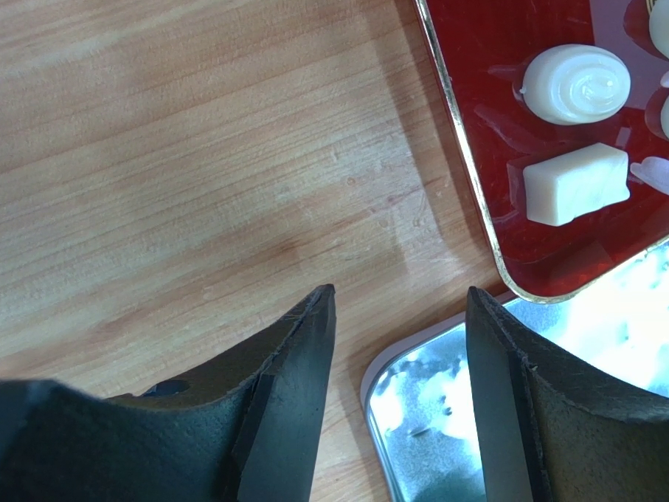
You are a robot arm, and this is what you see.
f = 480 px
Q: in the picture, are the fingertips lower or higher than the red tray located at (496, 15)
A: lower
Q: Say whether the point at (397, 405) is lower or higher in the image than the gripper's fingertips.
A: lower
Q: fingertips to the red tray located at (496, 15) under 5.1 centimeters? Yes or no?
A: no
